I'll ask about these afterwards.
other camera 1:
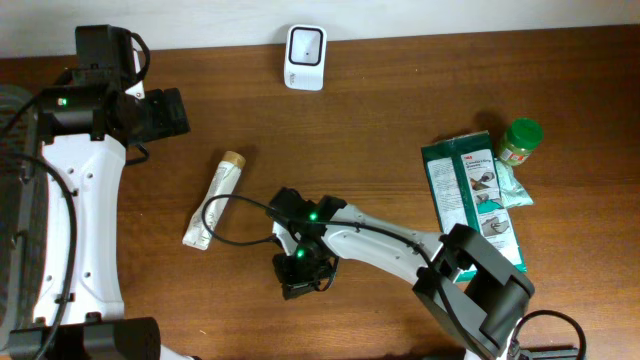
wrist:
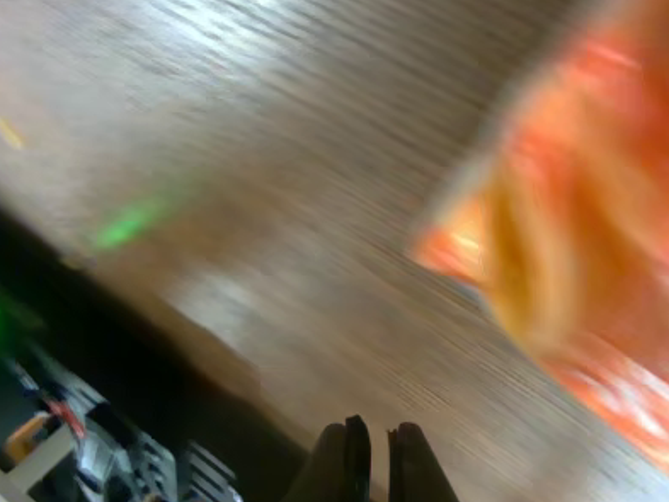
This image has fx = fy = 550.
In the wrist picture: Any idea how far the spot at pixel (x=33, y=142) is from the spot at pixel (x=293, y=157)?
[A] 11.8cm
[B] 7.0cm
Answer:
[A]
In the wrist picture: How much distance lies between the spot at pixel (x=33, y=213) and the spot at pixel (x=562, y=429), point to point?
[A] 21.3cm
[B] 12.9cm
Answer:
[A]
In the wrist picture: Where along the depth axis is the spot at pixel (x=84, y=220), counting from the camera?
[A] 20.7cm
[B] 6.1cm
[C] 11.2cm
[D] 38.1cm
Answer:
[A]
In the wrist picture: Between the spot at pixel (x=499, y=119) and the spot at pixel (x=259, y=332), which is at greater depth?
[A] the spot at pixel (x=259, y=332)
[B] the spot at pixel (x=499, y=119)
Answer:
[A]
